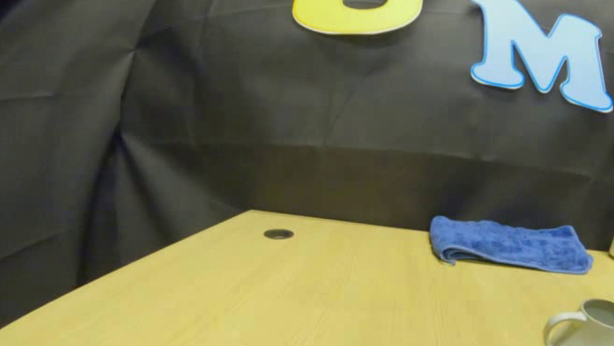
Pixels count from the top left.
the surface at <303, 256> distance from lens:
0.467m
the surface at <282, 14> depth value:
0.643m
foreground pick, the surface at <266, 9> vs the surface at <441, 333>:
The surface at <441, 333>
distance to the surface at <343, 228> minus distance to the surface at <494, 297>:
0.319m
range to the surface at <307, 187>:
0.692m
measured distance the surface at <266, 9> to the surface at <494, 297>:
0.838m
